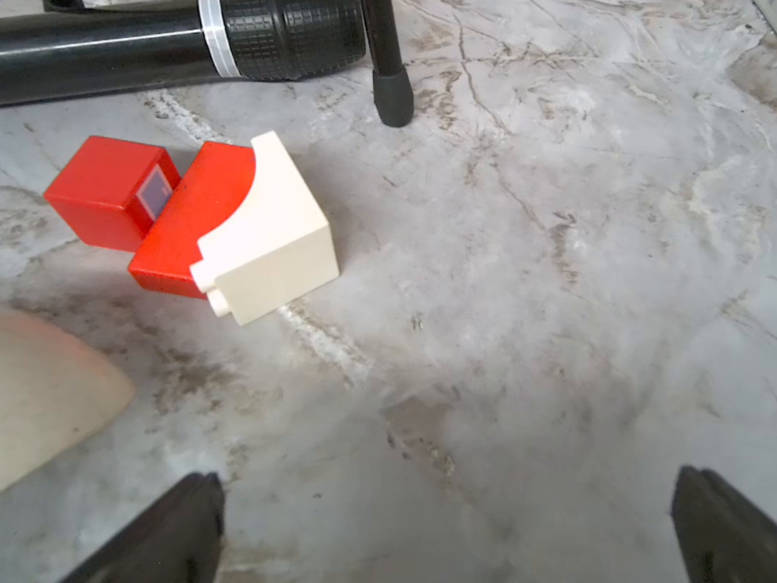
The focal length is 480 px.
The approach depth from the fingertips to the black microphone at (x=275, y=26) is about 16.2 cm.
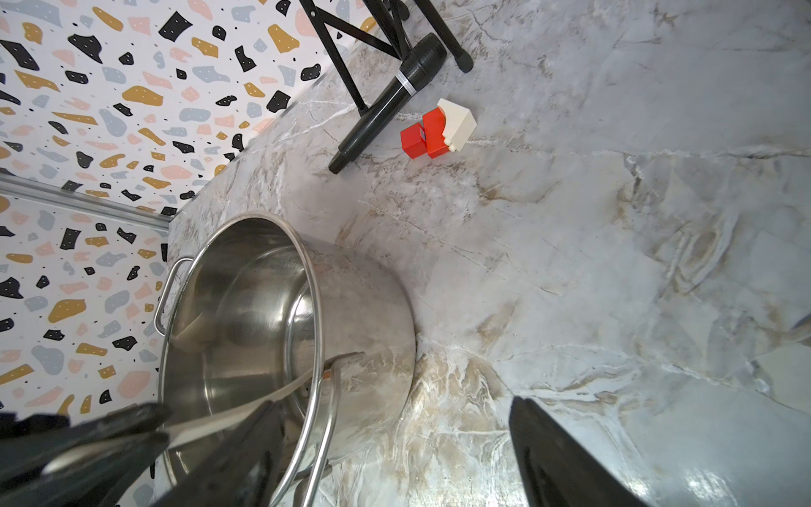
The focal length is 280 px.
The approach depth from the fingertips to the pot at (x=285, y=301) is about 28.8 cm.
